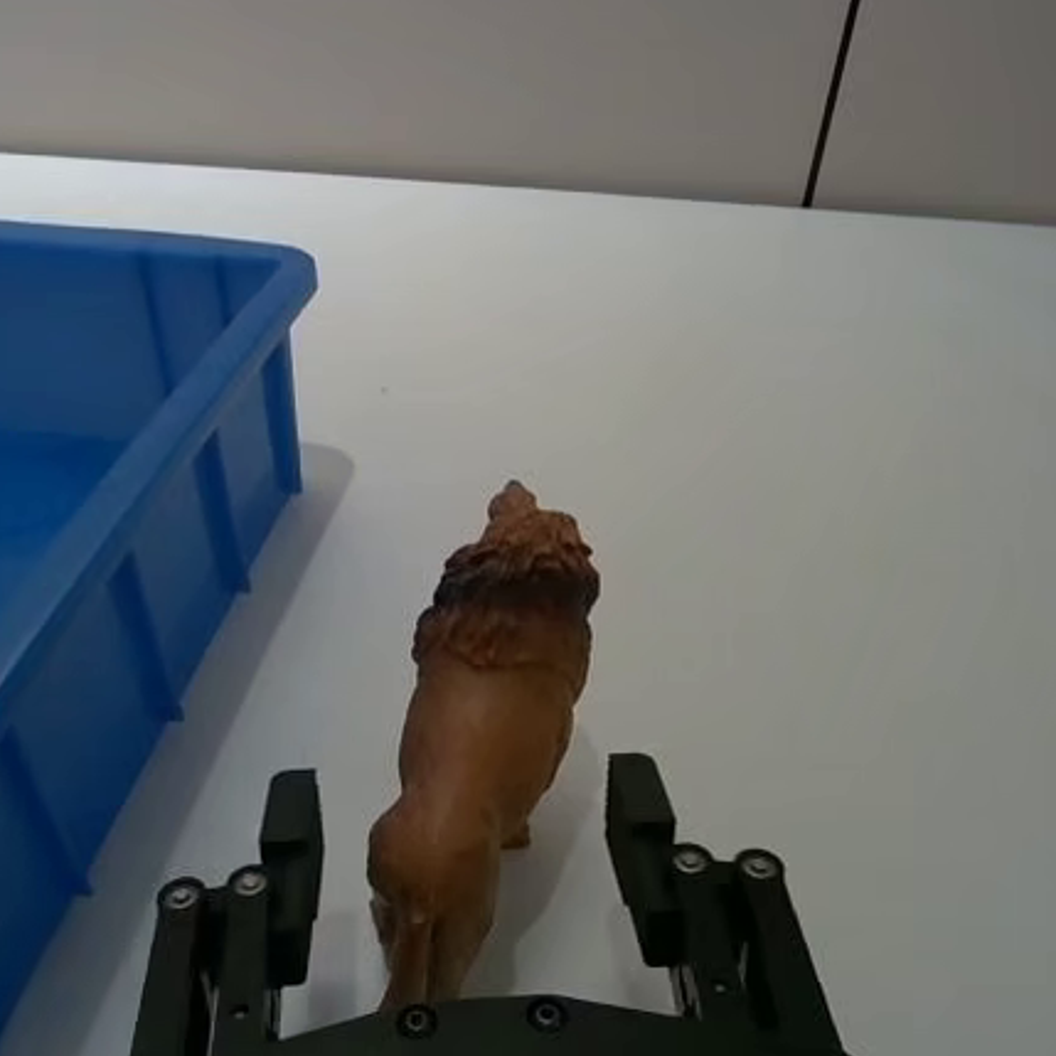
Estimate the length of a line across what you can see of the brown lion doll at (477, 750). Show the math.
Actual size ≈ 3.0 cm
Edge pixels: (402, 734), (558, 768)
Size in the image = sqrt((558 - 402)^2 + (768 - 734)^2) = 160 px
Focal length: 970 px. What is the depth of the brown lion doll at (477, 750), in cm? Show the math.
Distance = focal length * actual size / size in the image = 970 * 3.0 / 160 = 18.2 cm
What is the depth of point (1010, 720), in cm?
23.6
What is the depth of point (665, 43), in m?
0.47
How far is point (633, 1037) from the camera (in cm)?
10.8
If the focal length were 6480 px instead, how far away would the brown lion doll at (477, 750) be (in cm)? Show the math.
Distance = focal length * actual size / size in the image = 6480 * 3.0 / 160 = 121.5 cm
